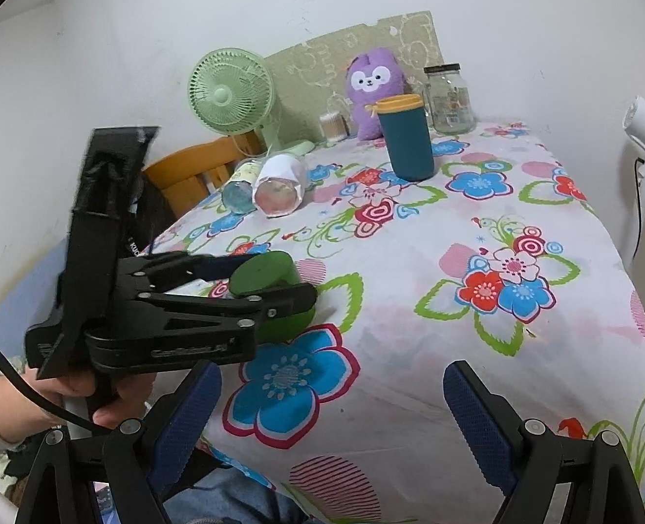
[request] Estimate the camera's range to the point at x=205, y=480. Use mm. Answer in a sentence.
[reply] The estimated depth of the point at x=205, y=480 from the camera is 305 mm.
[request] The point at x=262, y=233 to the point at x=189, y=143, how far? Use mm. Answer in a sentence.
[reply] A string stretched from the point at x=262, y=233 to the point at x=189, y=143 would measure 812 mm.
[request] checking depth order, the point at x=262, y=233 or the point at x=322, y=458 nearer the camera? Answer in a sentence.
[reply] The point at x=262, y=233 and the point at x=322, y=458 differ in depth, and the closer of them is the point at x=322, y=458.
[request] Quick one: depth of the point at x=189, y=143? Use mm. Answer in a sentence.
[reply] In this image, the depth of the point at x=189, y=143 is roughly 959 mm.
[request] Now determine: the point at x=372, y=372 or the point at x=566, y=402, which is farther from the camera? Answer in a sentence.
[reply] Of the pair the point at x=372, y=372 and the point at x=566, y=402, the one farther out is the point at x=372, y=372.
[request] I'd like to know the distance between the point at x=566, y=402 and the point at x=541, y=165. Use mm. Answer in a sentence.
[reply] The distance of the point at x=566, y=402 from the point at x=541, y=165 is about 335 mm.
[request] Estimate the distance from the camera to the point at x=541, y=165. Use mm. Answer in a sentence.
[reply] From the viewpoint of this photo, the point at x=541, y=165 is 308 mm away.
